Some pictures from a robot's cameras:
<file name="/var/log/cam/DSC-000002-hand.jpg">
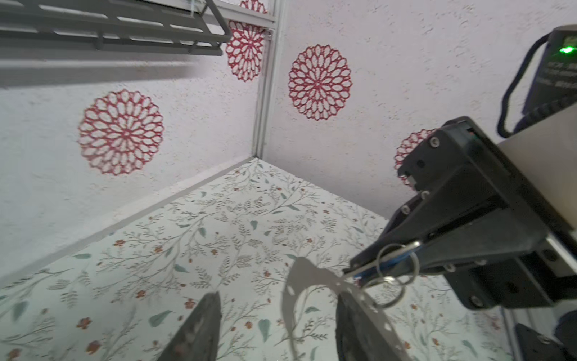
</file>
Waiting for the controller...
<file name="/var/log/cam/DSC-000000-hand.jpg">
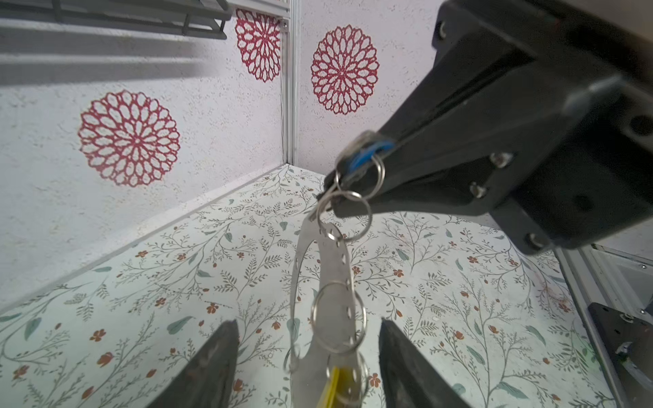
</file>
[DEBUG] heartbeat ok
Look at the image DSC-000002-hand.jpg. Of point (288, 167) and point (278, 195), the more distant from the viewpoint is point (288, 167).
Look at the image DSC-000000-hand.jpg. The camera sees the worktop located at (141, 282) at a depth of 375 mm.
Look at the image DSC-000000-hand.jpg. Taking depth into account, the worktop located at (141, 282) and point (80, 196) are 184 mm apart.
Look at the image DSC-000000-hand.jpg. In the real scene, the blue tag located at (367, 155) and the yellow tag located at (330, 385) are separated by 87 mm, point to point.
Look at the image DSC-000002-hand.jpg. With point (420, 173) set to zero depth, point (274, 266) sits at 313 mm.
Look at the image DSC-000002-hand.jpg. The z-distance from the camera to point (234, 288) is 434 mm.
